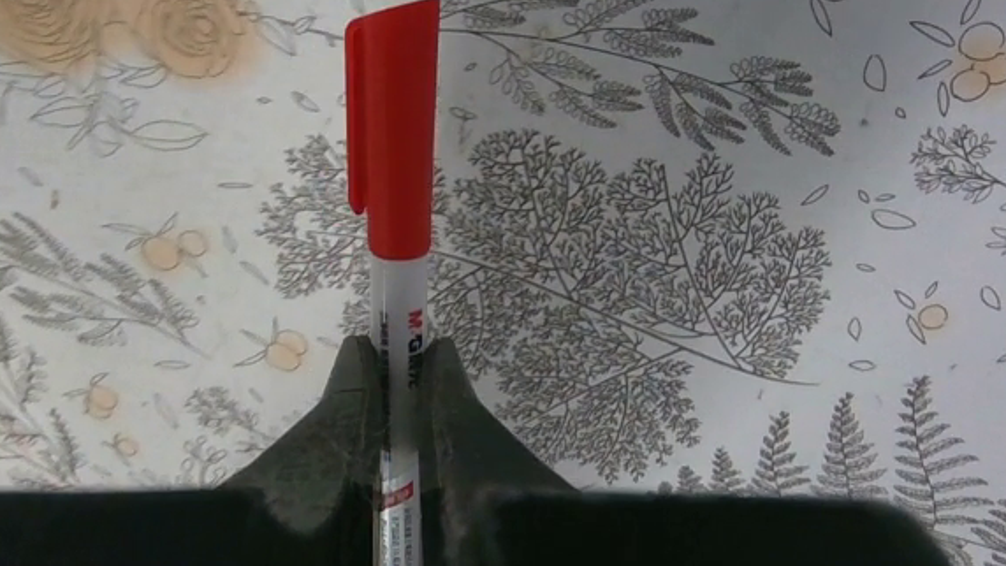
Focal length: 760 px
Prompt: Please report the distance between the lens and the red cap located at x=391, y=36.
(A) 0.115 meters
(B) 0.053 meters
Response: A

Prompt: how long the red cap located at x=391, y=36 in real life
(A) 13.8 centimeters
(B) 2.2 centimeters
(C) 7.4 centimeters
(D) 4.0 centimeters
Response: D

